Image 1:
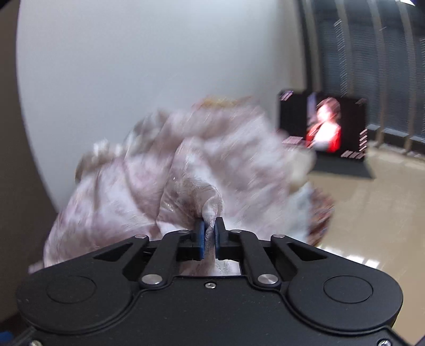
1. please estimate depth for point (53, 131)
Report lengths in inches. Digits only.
7.6
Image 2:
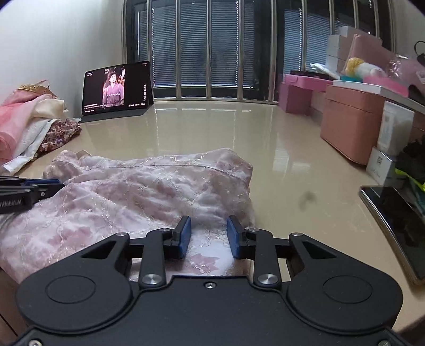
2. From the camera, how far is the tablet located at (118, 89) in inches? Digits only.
25.9
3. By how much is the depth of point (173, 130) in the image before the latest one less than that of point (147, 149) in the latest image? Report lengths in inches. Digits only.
2.9
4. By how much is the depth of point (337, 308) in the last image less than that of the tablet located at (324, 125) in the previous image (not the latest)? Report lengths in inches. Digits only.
18.7
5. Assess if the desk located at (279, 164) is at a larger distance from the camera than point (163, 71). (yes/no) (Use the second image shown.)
no
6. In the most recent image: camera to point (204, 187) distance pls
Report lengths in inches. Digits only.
5.8
